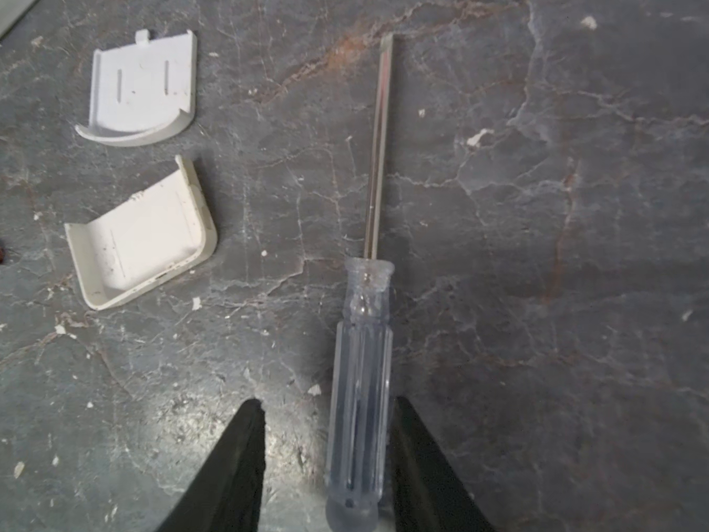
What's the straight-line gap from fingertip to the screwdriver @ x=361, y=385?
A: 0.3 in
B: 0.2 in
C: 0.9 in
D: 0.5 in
C
